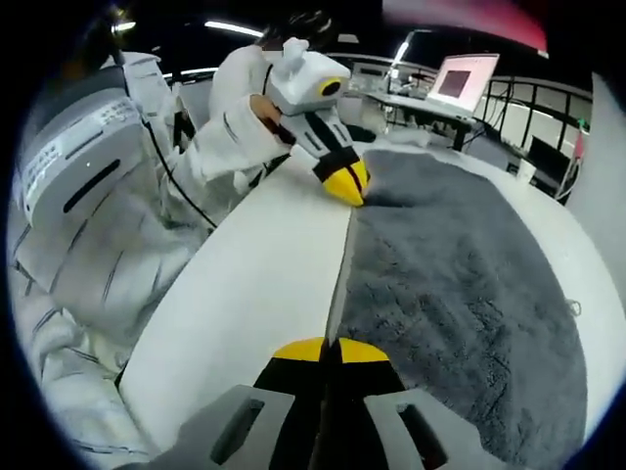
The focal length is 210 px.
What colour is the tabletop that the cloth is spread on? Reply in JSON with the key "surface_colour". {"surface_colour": "white"}
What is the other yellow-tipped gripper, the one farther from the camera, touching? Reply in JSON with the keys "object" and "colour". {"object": "cloth", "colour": "grey"}
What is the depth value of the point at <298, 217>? 0.218 m.
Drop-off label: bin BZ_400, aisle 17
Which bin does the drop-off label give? The label gives bin BZ_400.
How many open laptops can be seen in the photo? One
